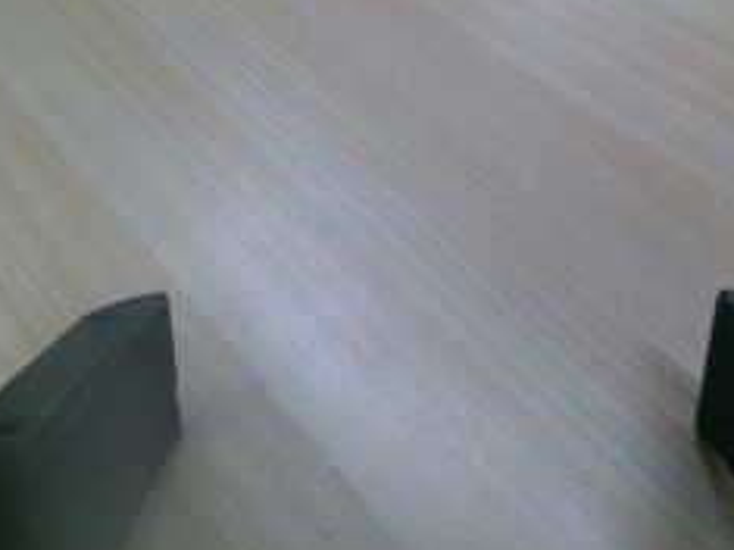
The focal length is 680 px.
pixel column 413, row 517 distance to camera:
10cm
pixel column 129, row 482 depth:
8cm
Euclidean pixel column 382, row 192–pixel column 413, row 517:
6cm
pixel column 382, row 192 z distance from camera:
12cm
